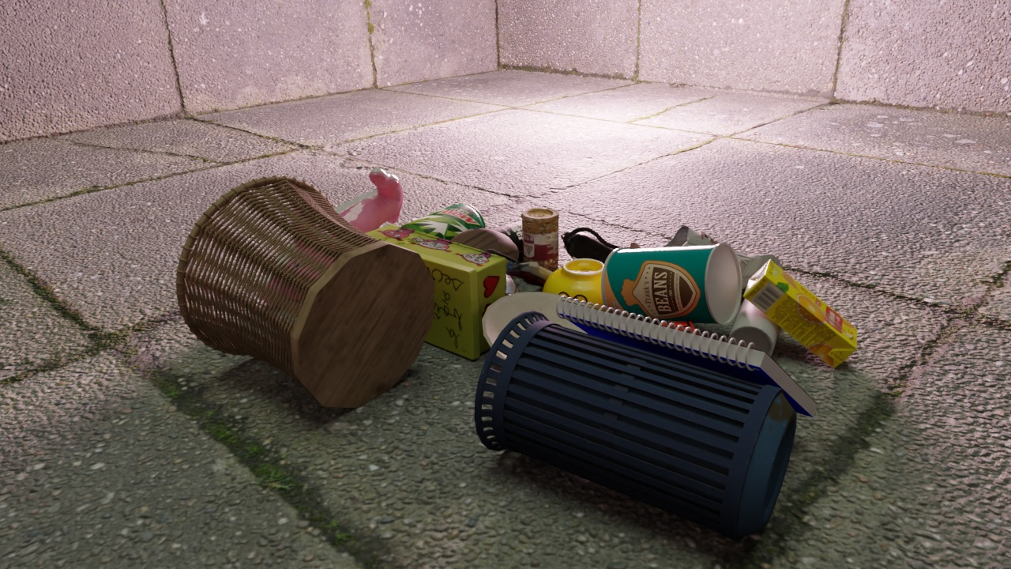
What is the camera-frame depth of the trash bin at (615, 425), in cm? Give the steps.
Edge pixels: (481, 372), (785, 473)
Real size across the line of sight ≈ 28.3 cm
Size in pixels = √((785 - 481)² + (473 - 372)²) = 320 px
Focal length ≈ 720 px
Distance = focal length · real size / size in pixels = 720 · 28.3 / 320 = 63.7 cm
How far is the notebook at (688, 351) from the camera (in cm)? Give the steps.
Edge pixels: (555, 305), (815, 402)
Real size across the line of sight ≈ 26.8 cm
Size in pixels = √((815 - 555)² + (402 - 305)²) = 278 px
Distance = focal length · real size / size in pixels = 720 · 26.8 / 278 = 69.4 cm
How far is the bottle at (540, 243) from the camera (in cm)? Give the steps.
Edge pixels: (546, 207), (545, 269)
Real size across the line of sight ≈ 9.3 cm
Size in pixels = √((546 - 545)² + (269 - 207)²) = 62 px
Distance = focal length · real size / size in pixels = 720 · 9.3 / 62 = 108.0 cm
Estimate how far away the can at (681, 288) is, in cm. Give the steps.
Edge pixels: (601, 283), (744, 283)
Real size across the line of sight ≈ 17.9 cm
Size in pixels = 744 - 601 = 143 px
Distance = focal length · real size / size in pixels = 720 · 17.9 / 143 = 90.1 cm
